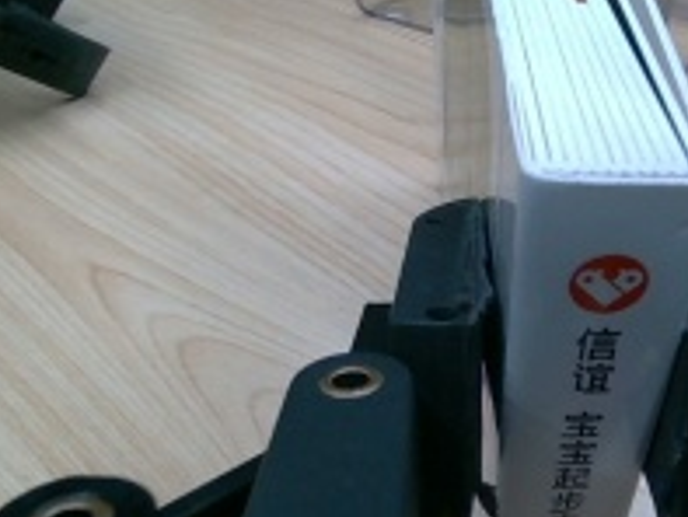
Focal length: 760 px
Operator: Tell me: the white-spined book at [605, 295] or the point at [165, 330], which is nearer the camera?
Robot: the white-spined book at [605, 295]
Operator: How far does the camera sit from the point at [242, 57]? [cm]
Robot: ~35.4 centimetres
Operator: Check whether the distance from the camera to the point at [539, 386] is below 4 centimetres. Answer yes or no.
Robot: no
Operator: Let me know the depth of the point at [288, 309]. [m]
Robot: ~0.231 metres
